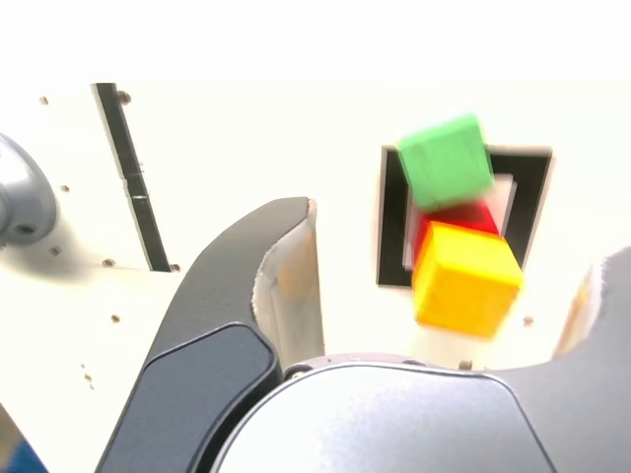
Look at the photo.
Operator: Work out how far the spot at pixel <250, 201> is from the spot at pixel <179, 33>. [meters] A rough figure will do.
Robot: It's about 0.11 m.
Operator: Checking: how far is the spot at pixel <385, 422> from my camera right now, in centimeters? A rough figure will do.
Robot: 5 cm, roughly.
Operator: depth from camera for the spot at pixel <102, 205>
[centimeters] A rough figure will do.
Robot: It's about 30 cm away.
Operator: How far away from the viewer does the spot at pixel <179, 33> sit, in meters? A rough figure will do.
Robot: Looks like 0.23 m.
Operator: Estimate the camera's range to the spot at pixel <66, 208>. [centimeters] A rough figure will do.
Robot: Somewhere near 31 cm.
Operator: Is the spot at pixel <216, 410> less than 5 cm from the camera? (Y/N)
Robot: N
